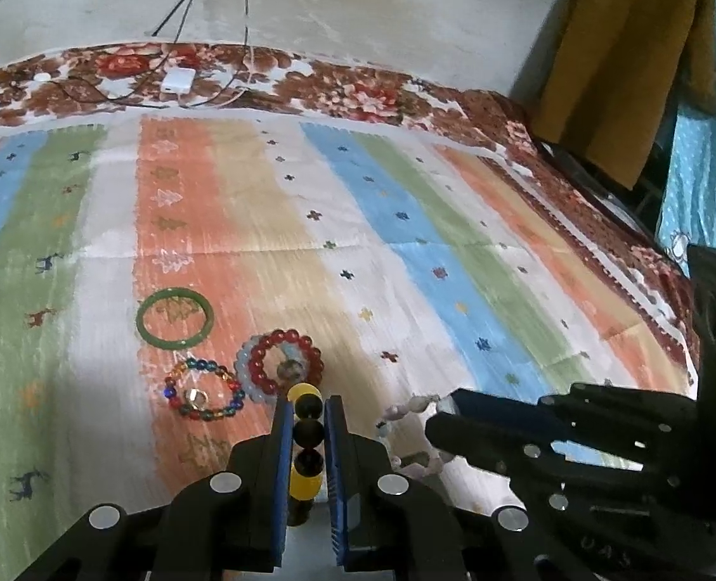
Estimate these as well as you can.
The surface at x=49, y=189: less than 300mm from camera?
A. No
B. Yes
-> A
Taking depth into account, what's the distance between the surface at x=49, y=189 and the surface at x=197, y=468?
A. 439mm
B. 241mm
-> A
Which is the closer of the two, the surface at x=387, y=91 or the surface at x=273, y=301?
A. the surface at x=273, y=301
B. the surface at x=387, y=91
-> A
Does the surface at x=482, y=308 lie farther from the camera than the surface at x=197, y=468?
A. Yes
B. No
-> A
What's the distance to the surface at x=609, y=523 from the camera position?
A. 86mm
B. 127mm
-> A
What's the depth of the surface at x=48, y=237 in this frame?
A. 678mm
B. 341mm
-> B
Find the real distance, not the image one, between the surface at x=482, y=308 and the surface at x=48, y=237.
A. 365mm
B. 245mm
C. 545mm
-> C
